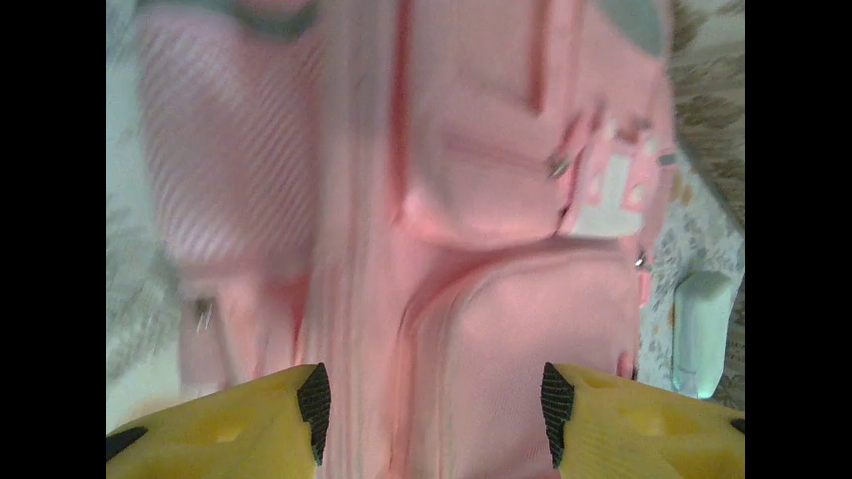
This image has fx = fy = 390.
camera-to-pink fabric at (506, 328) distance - 19.4 centimeters
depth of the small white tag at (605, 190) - 24.4 centimeters
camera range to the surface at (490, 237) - 18.3 centimeters
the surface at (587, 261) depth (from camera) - 24.1 centimeters
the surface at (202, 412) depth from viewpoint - 6.9 centimeters
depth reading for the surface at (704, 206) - 52.5 centimeters
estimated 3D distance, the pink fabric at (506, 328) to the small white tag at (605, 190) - 11.6 centimeters
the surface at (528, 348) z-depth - 20.8 centimeters
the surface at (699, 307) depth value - 48.3 centimeters
